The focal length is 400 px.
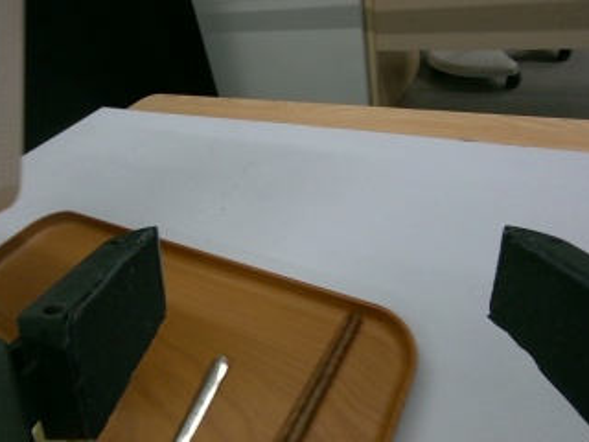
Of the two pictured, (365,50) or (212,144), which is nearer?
(212,144)

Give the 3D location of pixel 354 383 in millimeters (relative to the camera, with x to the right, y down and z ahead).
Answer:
(33, 89, 217)

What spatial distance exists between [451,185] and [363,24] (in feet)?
3.928

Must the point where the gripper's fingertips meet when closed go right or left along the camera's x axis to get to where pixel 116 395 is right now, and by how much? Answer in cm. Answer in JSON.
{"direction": "left", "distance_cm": 4.2}

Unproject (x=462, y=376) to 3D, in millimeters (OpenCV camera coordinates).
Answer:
(90, 83, 212)

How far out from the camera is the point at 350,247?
0.985 ft

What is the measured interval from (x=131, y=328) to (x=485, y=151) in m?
0.357

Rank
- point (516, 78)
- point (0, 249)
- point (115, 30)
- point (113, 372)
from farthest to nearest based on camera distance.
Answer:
point (516, 78) > point (115, 30) > point (0, 249) > point (113, 372)

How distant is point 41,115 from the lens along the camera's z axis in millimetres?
1137

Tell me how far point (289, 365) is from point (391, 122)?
32.5cm

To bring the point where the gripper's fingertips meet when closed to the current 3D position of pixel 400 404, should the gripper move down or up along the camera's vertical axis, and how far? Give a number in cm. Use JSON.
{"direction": "down", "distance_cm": 8.2}

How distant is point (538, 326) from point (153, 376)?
225mm

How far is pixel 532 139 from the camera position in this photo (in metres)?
0.387

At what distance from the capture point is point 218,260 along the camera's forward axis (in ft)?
0.981

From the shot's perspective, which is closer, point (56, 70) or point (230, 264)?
point (230, 264)

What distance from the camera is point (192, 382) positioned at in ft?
0.774

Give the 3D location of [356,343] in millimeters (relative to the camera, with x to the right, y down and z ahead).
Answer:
(36, 72, 236)

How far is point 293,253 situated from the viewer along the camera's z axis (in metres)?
0.307

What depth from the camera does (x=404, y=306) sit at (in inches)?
9.93

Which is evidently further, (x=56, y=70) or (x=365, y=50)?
(x=365, y=50)

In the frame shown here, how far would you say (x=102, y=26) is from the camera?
1.222 meters

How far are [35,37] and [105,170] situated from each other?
893mm

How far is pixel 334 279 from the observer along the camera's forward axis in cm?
28.0

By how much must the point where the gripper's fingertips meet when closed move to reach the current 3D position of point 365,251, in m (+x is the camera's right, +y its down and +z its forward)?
(0.044, 0.014, 0.183)

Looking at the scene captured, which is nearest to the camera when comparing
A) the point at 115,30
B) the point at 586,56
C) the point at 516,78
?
the point at 115,30

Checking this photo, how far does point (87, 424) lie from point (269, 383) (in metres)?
0.173

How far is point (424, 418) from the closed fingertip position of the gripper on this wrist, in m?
0.138
